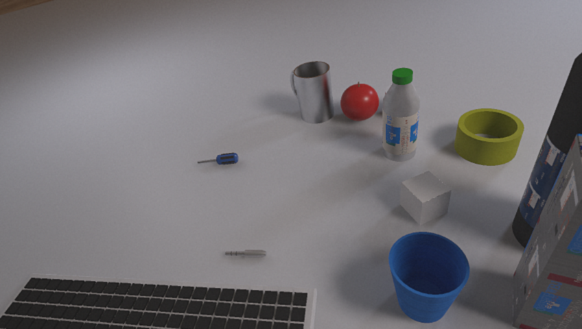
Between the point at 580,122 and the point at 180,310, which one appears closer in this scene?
the point at 580,122

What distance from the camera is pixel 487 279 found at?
0.421 m

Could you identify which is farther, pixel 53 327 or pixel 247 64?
pixel 247 64

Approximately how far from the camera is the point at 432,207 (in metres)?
0.480

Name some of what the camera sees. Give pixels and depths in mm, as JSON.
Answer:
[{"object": "mug", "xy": [313, 91], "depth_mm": 678}, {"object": "screwdriver", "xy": [224, 159], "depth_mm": 660}, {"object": "cup", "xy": [427, 274], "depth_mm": 422}]

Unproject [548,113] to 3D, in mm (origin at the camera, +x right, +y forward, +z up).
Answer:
(465, 631, 92)

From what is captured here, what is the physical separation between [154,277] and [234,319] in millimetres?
156

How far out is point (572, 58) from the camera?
0.754 metres

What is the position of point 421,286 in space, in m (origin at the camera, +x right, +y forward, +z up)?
(0.158, 0.424, -0.148)

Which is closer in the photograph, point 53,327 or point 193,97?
point 53,327

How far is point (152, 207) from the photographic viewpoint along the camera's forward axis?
2.023ft

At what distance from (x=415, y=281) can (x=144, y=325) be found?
33.9cm

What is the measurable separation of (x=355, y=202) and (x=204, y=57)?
784 mm

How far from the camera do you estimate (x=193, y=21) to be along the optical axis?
141.6cm

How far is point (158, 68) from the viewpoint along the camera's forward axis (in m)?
1.098

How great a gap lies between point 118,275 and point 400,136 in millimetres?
482

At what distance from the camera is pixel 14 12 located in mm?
2194

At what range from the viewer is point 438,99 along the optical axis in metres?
0.722
